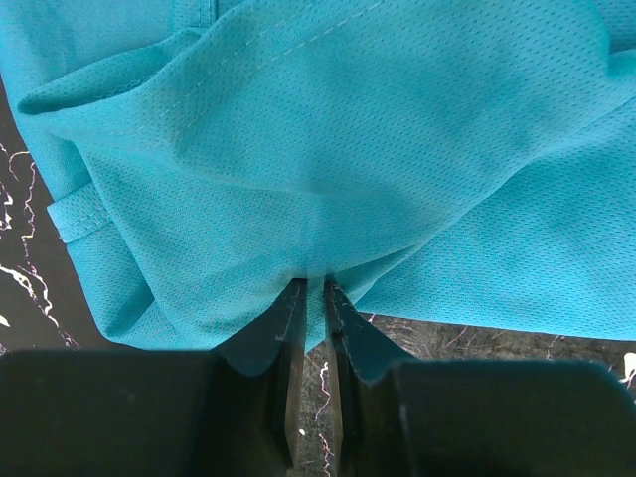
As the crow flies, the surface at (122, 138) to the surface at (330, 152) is 0.064 m.
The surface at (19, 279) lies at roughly 0.178 m from the camera.
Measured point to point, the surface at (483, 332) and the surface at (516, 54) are 0.101 m apart.
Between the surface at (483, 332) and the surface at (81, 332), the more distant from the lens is the surface at (81, 332).
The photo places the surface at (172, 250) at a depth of 0.140 m.
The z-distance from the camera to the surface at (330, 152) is 0.119 m.
